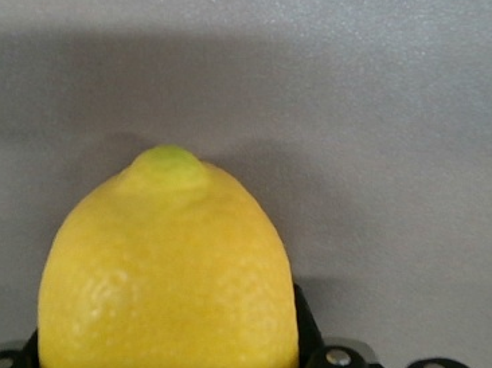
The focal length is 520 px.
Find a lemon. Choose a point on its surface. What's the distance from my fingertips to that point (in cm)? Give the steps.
Where the fingertips would meet: pixel (182, 308), depth ≈ 16.4 cm
Lemon: pixel (167, 328), depth ≈ 10.1 cm
Forward = object depth − fingertip depth = 10.1 − 16.4 = -6.3 cm
Right of the fingertips ≈ 0.1 cm
Down from the fingertips ≈ -1.9 cm
Distance = √(forward² + right² + down²) = √((-6.3)² + 0.1² + (-1.9)²) = 6.6 cm
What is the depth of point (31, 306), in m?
0.16
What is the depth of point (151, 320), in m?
0.10
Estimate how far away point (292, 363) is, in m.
0.11
